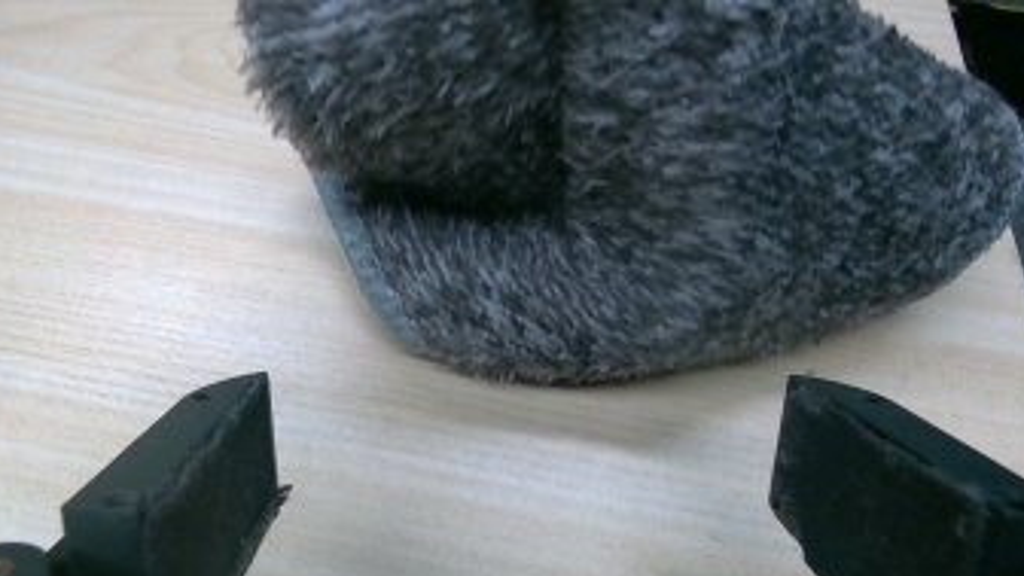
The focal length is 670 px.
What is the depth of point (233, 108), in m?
0.182
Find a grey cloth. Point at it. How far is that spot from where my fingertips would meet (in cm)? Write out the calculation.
Where the fingertips would meet: pixel (517, 403), depth ≈ 11.2 cm
Grey cloth: pixel (644, 184), depth ≈ 10.9 cm
Ahead = object depth - fingertip depth = 10.9 - 11.2 = -0.3 cm
Right of the fingertips ≈ 2.1 cm
Down from the fingertips ≈ -3.6 cm
Distance = sqrt(ahead^2 + right^2 + down^2) = sqrt((-0.3)^2 + 2.1^2 + (-3.6)^2) = 4.2 cm
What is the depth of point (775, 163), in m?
0.101
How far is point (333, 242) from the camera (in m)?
0.155
